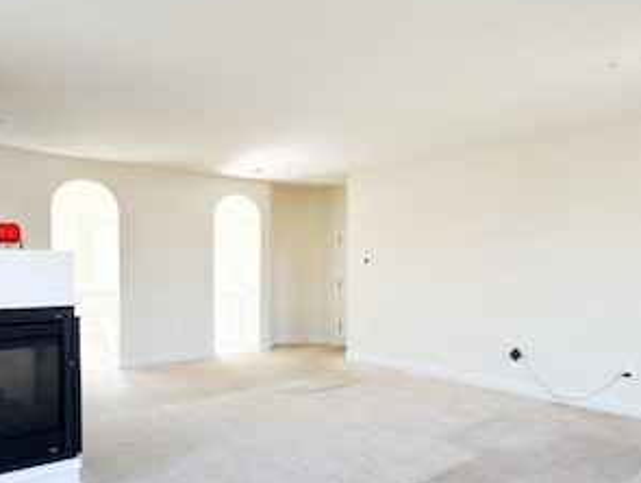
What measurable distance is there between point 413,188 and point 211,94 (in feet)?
10.9

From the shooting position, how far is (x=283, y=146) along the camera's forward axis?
620 centimetres

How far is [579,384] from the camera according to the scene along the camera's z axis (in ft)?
16.9

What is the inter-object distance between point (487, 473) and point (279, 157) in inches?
174

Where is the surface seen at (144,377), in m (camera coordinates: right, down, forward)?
(-2.02, 1.63, 6.87)

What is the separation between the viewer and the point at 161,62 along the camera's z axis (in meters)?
3.77

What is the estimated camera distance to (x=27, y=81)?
14.1 feet

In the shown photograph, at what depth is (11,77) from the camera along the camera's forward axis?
421 cm

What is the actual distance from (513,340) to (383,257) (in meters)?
2.20

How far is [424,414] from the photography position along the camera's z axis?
496 cm

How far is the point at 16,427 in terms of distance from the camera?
3.13 meters

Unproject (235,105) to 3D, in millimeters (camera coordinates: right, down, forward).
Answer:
(-623, -1041, 4659)

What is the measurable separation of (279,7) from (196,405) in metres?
3.80

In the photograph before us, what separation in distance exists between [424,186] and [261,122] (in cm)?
249

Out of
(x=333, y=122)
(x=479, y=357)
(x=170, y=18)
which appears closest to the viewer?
(x=170, y=18)

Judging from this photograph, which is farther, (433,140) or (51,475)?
(433,140)

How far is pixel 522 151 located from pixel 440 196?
46.7 inches

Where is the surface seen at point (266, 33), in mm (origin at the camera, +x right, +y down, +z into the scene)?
(-266, -1109, 3237)

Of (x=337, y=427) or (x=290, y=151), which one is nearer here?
(x=337, y=427)

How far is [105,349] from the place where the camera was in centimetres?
882

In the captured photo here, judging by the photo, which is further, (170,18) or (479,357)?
(479,357)

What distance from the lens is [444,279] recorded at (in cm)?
658

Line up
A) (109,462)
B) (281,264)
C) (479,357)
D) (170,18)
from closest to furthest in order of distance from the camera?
(170,18)
(109,462)
(479,357)
(281,264)
